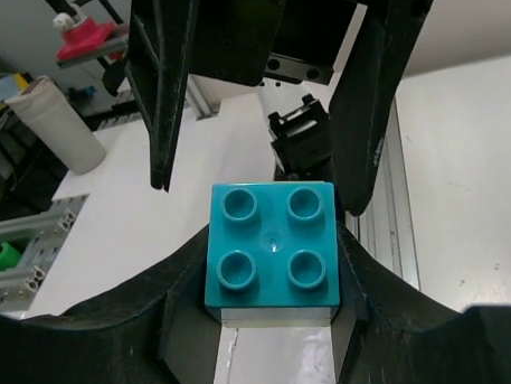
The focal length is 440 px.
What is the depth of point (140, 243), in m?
0.678
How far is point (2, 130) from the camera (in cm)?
254.3
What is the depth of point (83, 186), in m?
0.846
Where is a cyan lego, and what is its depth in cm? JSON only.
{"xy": [274, 231], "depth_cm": 10.8}
